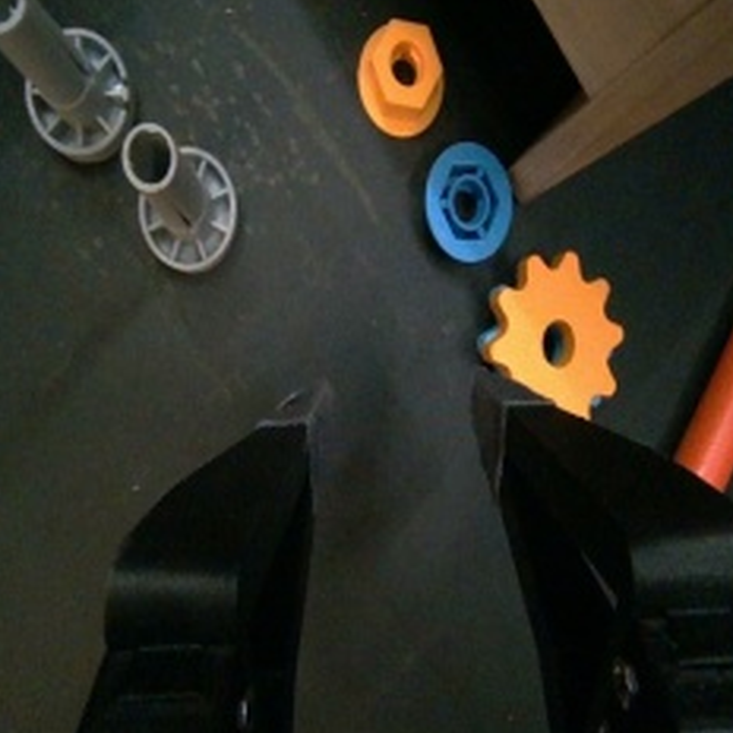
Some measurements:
If the arm was aimed at the orange nut located at [399, 64] but stopped at the orange gear located at [554, 336], on which side of its target did it miss, right or left?
=> right
After the orange nut located at [399, 64] and the orange gear located at [554, 336] trade places, the orange gear located at [554, 336] ends up on which side of where it started in the image, left or right?
=> left
